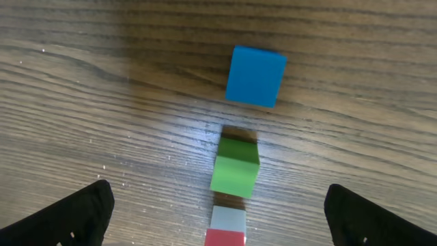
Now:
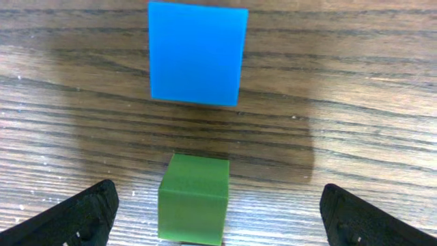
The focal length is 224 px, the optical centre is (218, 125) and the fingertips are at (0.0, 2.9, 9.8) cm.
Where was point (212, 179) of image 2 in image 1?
[248, 154]
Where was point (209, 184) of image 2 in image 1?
[247, 156]
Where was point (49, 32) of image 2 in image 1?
[154, 52]
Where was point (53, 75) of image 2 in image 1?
[150, 78]
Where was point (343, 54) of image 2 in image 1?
[339, 81]
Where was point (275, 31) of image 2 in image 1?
[298, 64]
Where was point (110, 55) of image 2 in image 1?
[190, 69]
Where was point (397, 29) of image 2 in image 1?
[373, 70]
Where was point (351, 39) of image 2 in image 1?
[345, 73]
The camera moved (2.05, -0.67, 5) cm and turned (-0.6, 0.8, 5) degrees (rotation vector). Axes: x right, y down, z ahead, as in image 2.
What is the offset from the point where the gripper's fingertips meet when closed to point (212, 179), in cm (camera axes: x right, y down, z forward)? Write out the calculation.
In image 1: (248, 154)
Lens distortion: small
With the camera's turn undone = (248, 154) rotated by (0.6, -0.8, -5) degrees = (247, 149)
Parallax in x = 247 - 212 = 35 px
Pixels from centre = 247 - 218 = 29 px
Depth = (focal length · move right - pixels from centre · move ahead) / parallax = (224 · 2.05 - 29 · 5) / 35 = (459.2 - 145) / 35 = 314.2 / 35 = 9.0 cm
Right of the camera = (x - centre x) · depth / focal length = (212 - 218) · 9.0 / 224 = -0.2 cm
Down from the camera = (y - centre y) · depth / focal length = (179 - 125) · 9.0 / 224 = 2.2 cm
From the fingertips = (right, down, depth) - fingertips = (-0.2, 2.2, 9.0) - (0.0, 2.9, 9.8) = (-0.2, -0.7, -0.8) cm
Between the fingers? maybe
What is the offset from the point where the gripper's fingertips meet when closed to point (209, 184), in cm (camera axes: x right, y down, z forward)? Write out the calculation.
In image 1: (247, 156)
Lens distortion: small
With the camera's turn undone = (247, 156) rotated by (0.6, -0.8, -5) degrees = (246, 151)
Parallax in x = 246 - 209 = 37 px
Pixels from centre = 246 - 218 = 28 px
Depth = (focal length · move right - pixels from centre · move ahead) / parallax = (224 · 2.05 - 28 · 5) / 37 = (459.2 - 140) / 37 = 319.2 / 37 = 8.6 cm
Right of the camera = (x - centre x) · depth / focal length = (209 - 218) · 8.6 / 224 = -0.3 cm
Down from the camera = (y - centre y) · depth / focal length = (184 - 125) · 8.6 / 224 = 2.3 cm
From the fingertips = (right, down, depth) - fingertips = (-0.3, 2.3, 8.6) - (0.0, 2.9, 9.8) = (-0.3, -0.6, -1.2) cm
Between the fingers? maybe
